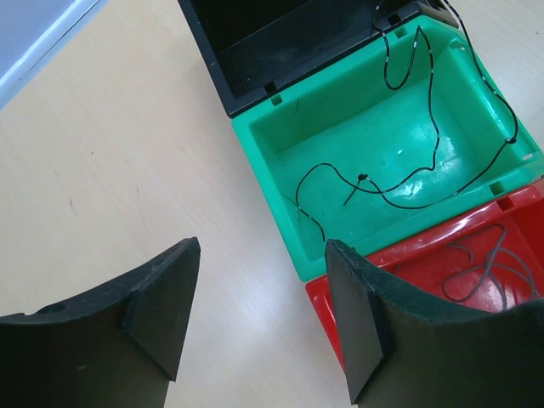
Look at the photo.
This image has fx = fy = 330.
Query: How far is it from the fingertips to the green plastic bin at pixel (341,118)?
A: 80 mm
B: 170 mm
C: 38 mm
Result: B: 170 mm
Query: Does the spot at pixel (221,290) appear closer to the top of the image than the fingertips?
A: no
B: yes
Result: A: no
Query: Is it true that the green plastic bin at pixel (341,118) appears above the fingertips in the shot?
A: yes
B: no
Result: A: yes
